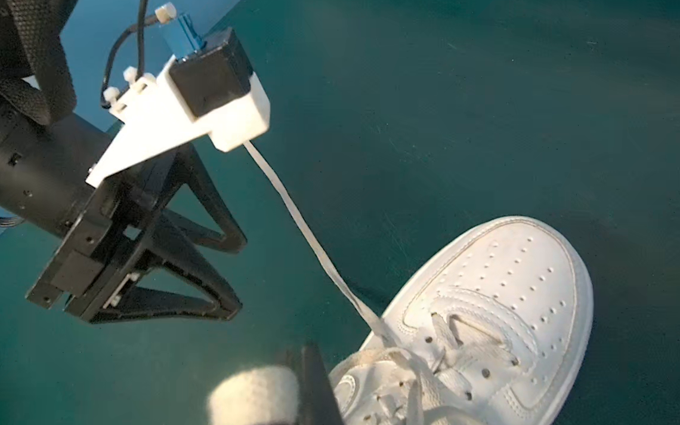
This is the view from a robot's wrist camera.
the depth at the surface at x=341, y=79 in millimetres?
Roughly 441 mm.
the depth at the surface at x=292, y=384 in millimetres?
Roughly 84 mm.
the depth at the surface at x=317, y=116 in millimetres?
Roughly 428 mm.
